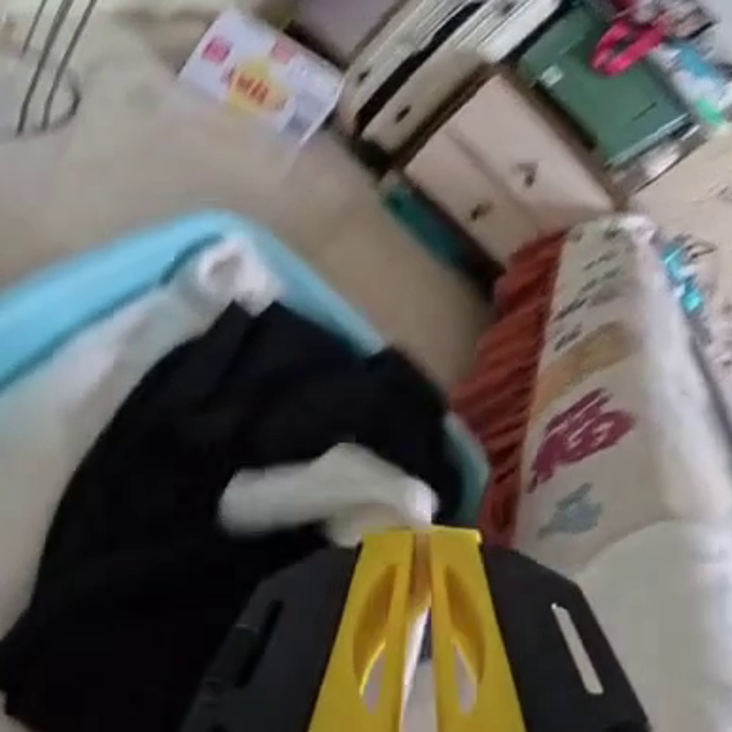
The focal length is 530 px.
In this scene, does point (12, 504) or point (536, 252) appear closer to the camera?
point (12, 504)

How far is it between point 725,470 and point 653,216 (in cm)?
156.5

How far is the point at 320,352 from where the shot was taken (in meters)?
0.468

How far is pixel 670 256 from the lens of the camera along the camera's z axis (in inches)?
54.97

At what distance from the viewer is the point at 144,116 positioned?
1.161 m

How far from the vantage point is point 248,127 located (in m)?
1.419

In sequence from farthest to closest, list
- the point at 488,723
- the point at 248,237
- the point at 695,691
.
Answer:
the point at 248,237
the point at 695,691
the point at 488,723

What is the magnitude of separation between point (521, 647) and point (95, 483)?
0.995ft

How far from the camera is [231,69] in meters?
1.334

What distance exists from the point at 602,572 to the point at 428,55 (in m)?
1.602

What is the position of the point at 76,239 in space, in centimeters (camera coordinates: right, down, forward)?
(-47.4, -23.1, 82.7)

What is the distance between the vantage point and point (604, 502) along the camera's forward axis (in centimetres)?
37.8

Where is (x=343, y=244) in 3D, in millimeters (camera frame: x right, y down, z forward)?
(-59, -304, 1348)

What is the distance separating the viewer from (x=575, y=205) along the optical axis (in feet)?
4.700

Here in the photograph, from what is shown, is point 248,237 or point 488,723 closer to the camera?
point 488,723

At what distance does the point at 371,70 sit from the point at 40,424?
1.570 metres

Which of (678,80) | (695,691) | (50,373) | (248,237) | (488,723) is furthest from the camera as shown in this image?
(678,80)

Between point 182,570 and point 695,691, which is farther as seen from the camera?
point 182,570

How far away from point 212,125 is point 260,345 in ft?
3.641

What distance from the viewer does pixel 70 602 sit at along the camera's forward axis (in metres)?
0.226

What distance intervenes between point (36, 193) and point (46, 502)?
751 mm

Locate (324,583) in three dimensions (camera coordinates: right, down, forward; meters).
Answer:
(-0.009, 0.042, 0.097)

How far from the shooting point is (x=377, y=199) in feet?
5.337
